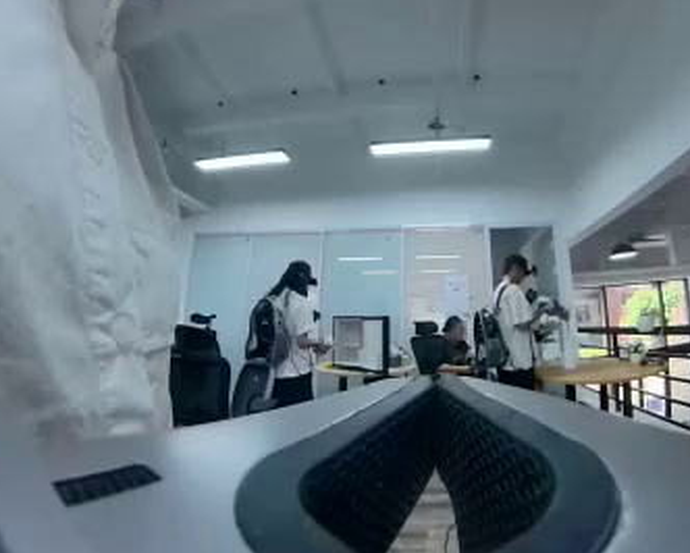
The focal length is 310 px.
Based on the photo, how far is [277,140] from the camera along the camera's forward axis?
13.717 feet

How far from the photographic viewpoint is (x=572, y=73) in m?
2.356

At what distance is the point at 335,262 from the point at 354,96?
212.8cm

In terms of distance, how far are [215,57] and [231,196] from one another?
7.302 feet

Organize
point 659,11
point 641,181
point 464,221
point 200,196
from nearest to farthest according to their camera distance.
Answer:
point 659,11
point 641,181
point 464,221
point 200,196

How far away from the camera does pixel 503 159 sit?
12.289ft

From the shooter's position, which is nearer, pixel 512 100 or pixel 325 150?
pixel 512 100

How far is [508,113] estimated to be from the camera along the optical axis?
123.16 inches

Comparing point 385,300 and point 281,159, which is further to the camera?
point 385,300

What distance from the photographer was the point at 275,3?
2.271 metres

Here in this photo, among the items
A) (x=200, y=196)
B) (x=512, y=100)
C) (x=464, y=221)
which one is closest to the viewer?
(x=512, y=100)

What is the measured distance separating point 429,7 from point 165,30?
270.4cm

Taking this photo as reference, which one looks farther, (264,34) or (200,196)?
(200,196)

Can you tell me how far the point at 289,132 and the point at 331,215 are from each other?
1.254m

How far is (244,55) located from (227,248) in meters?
2.698

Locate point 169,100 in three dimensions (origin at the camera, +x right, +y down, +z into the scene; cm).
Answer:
(-246.9, -219.2, 374.7)

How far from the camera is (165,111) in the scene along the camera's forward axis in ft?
13.024

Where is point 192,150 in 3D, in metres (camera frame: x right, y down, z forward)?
(-2.411, -1.810, 4.570)

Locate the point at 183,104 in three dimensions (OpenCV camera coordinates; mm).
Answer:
(-2276, -2165, 3818)

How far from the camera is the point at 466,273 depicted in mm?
3786

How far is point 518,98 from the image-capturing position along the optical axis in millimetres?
2883

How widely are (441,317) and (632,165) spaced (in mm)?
2732

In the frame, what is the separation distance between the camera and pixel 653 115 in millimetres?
1417
